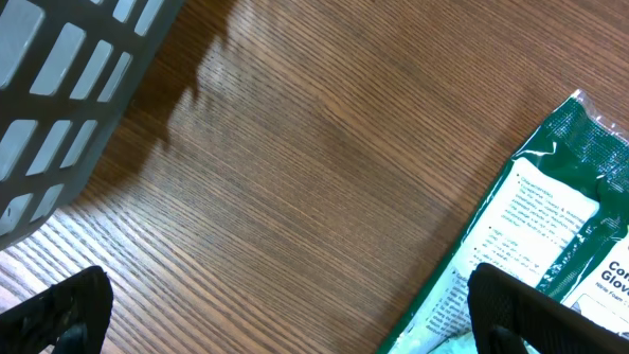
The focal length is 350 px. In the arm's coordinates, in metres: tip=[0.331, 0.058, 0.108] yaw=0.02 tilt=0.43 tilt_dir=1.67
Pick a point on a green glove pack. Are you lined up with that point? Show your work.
Green glove pack: at (545, 230)
Where the gripper would land: (296, 213)
Gap right in the image: about 0.143 m
Gap up in the image: about -0.005 m
Image right, in the arm's axes = (cos(yaw), sin(yaw)) = (cos(0.02), sin(0.02)) = (1.000, 0.020)
Image up, in the arm's axes = (-sin(yaw), cos(yaw)) = (-0.020, 1.000)
Move = gap right * image right + gap up * image up = 0.143 * (1.000, 0.020) + (-0.005) * (-0.020, 1.000) = (0.143, -0.002) m
Goal = tip + move = (0.331, 0.058) + (0.143, -0.002) = (0.474, 0.056) m
Distance to move = sqrt(0.143^2 + (-0.002)^2) = 0.143 m
Lined up (within 0.02 m)? 0.143 >= 0.02, so no
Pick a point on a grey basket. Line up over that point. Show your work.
Grey basket: at (58, 32)
Where the gripper would land: (296, 213)
Gap right in the image: about -0.086 m
Gap up in the image: about 0.080 m
Image right, in the arm's axes = (cos(yaw), sin(yaw)) = (cos(0.02), sin(0.02)) = (1.000, 0.020)
Image up, in the arm's axes = (-sin(yaw), cos(yaw)) = (-0.020, 1.000)
Move = gap right * image right + gap up * image up = -0.086 * (1.000, 0.020) + 0.080 * (-0.020, 1.000) = (-0.088, 0.078) m
Goal = tip + move = (0.331, 0.058) + (-0.088, 0.078) = (0.243, 0.136) m
Distance to move = sqrt((-0.088)^2 + 0.078^2) = 0.118 m
Lined up already (within 0.02 m)? 0.118 >= 0.02, so no
